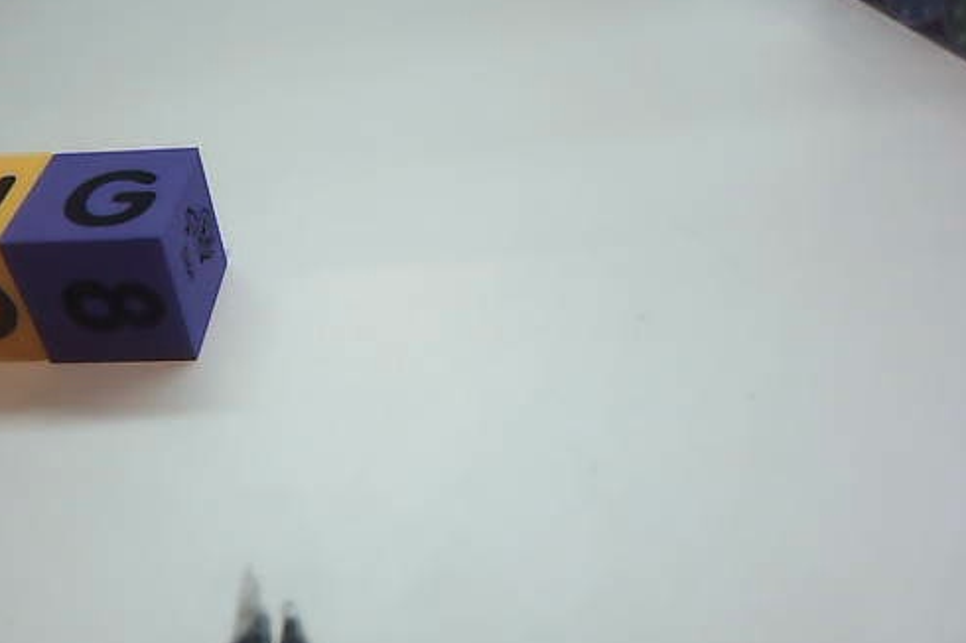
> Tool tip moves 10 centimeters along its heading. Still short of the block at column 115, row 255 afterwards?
yes
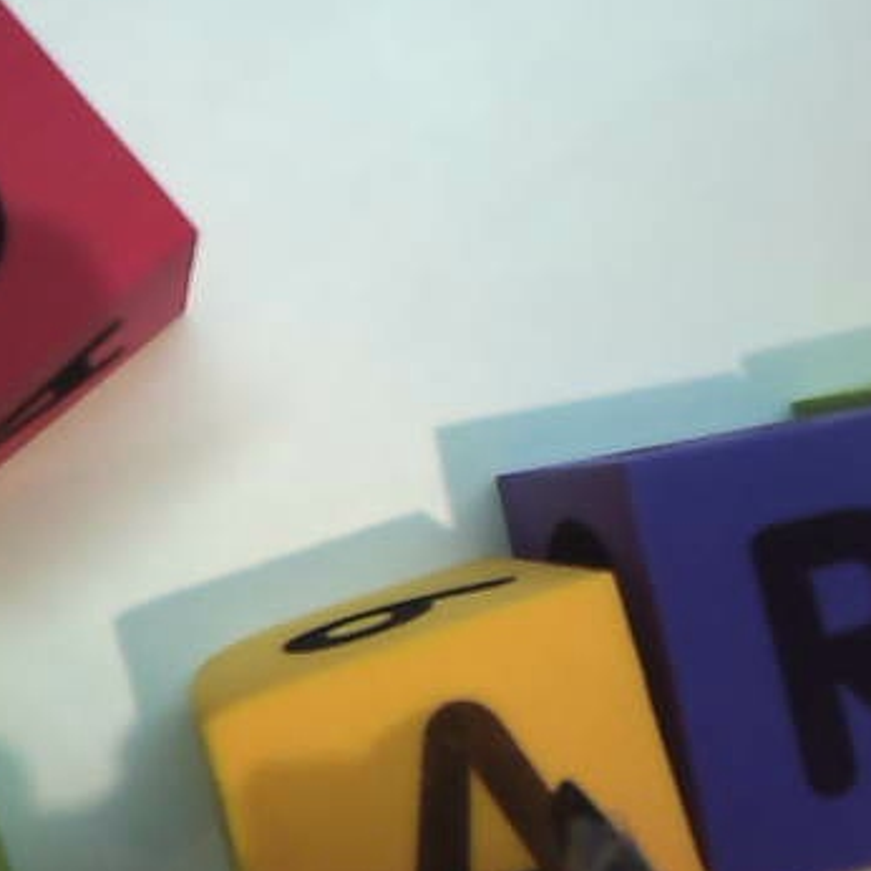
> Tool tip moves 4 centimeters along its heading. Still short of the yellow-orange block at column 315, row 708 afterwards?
no
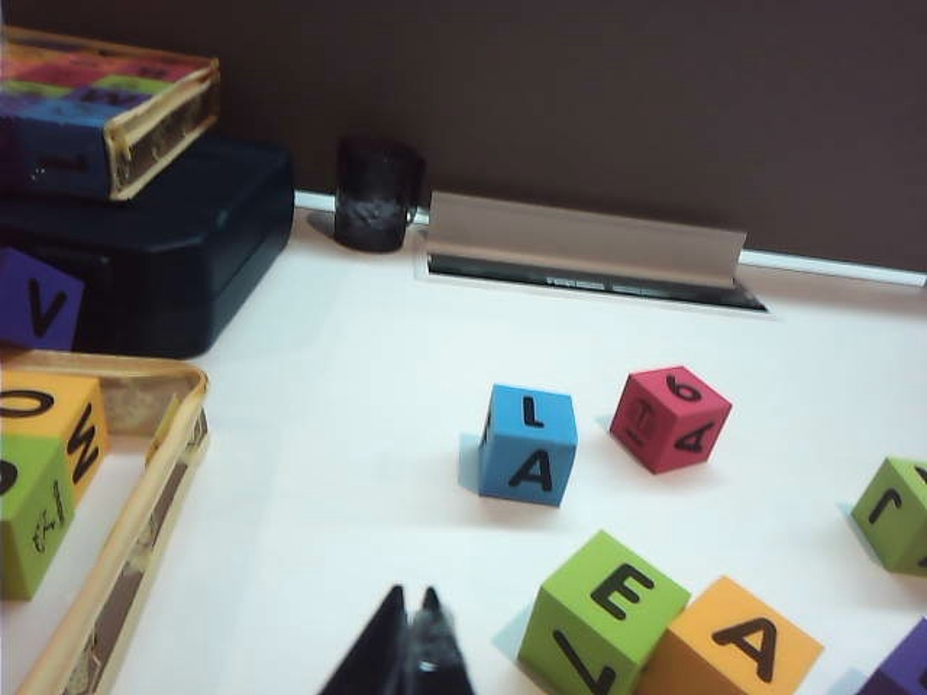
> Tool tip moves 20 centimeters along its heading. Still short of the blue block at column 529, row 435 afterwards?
yes
